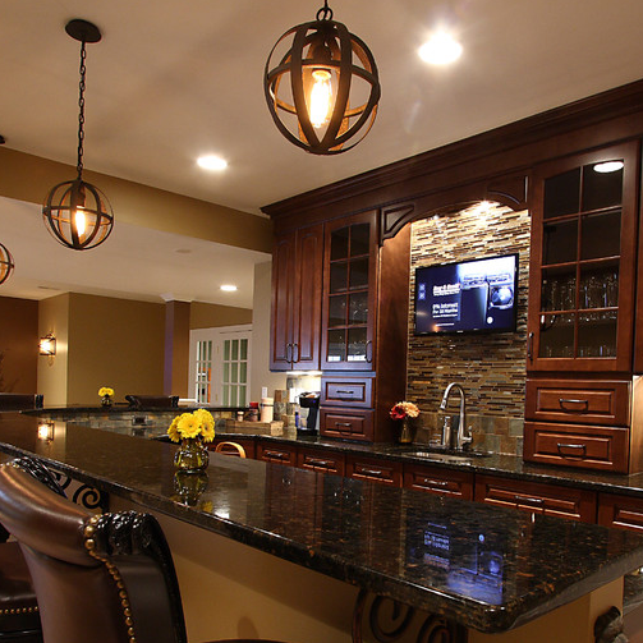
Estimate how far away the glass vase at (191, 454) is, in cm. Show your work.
Edges: (174, 457), (209, 457)
Actual size ≈ 9.7 cm
Apparent size = 209 - 174 = 35 px
Focal length ≈ 590 px
Distance from the camera = focal length * actual size / apparent size = 590 * 9.7 / 35 = 163.5 cm
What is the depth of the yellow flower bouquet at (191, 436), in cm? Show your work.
Edges: (196, 408), (196, 473)
Actual size ≈ 18.6 cm
Apparent size = 473 - 408 = 65 px
Distance from the camera = focal length * actual size / apparent size = 590 * 18.6 / 65 = 168.8 cm
